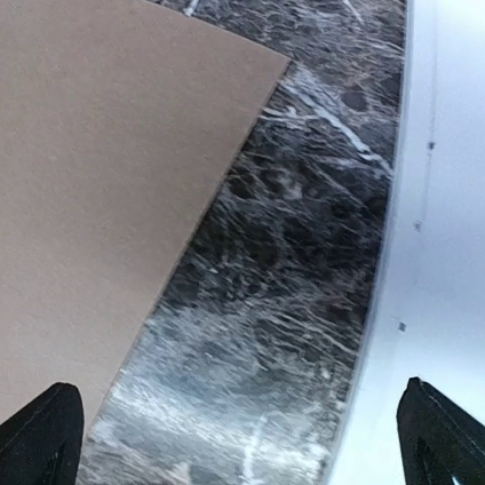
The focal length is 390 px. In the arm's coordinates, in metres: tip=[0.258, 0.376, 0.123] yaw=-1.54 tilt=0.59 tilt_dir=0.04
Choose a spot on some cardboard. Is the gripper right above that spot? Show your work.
Cardboard: at (68, 118)
Spot straight below the gripper: (243, 339)
Gap right in the picture ≈ -0.105 m
Gap up in the picture ≈ 0.127 m
Picture right, in the arm's axes = (cos(yaw), sin(yaw)) = (cos(-1.54), sin(-1.54)) = (0.031, -1.000)
Picture up, in the arm's axes = (-sin(yaw), cos(yaw)) = (1.000, 0.031)
Move = gap right × picture right + gap up × picture up = -0.105 × (0.031, -1.000) + 0.127 × (1.000, 0.031) = (0.124, 0.109) m
Goal = tip + move = (0.258, 0.376) + (0.124, 0.109) = (0.382, 0.485) m
Distance to move = √(0.124² + 0.109²) = 0.165 m
Lined up (within 0.02 m)? 0.165 ≥ 0.02, so no
